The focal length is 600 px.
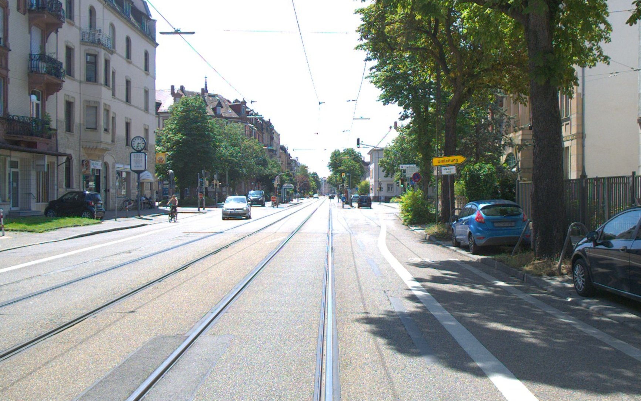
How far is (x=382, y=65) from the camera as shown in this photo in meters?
33.0

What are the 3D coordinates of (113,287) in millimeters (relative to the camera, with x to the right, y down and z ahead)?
(-3329, 1335, 9719)

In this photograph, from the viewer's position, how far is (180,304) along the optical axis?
8161 mm

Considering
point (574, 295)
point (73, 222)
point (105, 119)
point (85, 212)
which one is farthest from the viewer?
point (105, 119)

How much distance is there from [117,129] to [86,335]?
45.0 m

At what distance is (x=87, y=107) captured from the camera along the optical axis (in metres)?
41.6

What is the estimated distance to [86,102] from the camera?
4141 cm

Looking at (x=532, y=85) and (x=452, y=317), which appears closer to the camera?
(x=452, y=317)

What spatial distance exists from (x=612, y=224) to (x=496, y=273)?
12.0 ft

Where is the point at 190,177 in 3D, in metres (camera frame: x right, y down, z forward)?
(-16.47, -2.81, 76.15)

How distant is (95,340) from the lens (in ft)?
20.5

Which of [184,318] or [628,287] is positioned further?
[628,287]

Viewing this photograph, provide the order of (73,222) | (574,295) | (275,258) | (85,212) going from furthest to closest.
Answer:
(85,212)
(73,222)
(275,258)
(574,295)

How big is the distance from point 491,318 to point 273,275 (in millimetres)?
4692

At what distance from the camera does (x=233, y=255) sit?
588 inches

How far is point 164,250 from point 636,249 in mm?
11822

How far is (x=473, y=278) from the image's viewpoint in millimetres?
11512

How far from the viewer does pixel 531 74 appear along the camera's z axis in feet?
41.2

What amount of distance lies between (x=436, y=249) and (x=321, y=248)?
3.72 m

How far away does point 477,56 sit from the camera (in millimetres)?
21246

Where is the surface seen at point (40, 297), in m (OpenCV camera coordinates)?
(-4.13, 1.36, 8.95)

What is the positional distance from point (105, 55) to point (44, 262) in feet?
106

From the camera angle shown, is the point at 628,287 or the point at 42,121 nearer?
the point at 628,287
